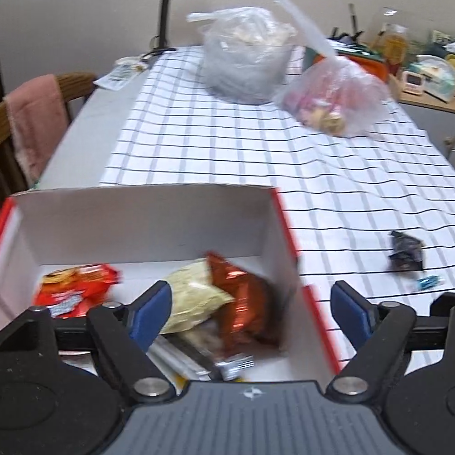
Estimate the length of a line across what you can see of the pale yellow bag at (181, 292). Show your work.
True size ≈ 5.2 cm
Opposite edges: (169, 274), (201, 322)
Size in pixels = √((201 - 169)² + (322 - 274)²) = 58 px
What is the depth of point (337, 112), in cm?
64.6
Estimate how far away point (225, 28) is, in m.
0.673
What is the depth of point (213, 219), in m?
0.356
